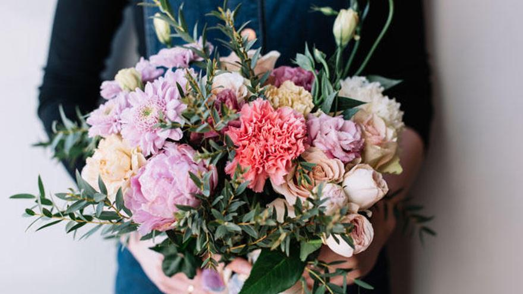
Query: Assess if the white carnation at (x=373, y=100) is at a larger distance from the camera than the point at (x=415, y=147). Write 1 for yes and 0 for no.
Result: 0
Query: Distance between the cream rose at (x=315, y=175) and the pink carnation at (x=267, y=142) please
[cm]
Result: Approx. 5.3 cm
Query: Quick one: depth of the pink carnation at (x=267, y=142), in cm?
Result: Approx. 58.7 cm
Query: is the cream rose at (x=315, y=175) further away than 40 cm from cam
Write 1 for yes and 0 for no.
Result: 1
Query: What's the distance between the point at (x=415, y=147) and the white carnation at (x=373, y=100), in cm?
Result: Approx. 26.1 cm
Query: From where this photo was taken, how far away is the point at (x=239, y=91), in cm?
Result: Approx. 61.6 cm
Query: Guess how far the point at (x=161, y=193) is from the lens. [cm]
Result: Approx. 57.5 cm
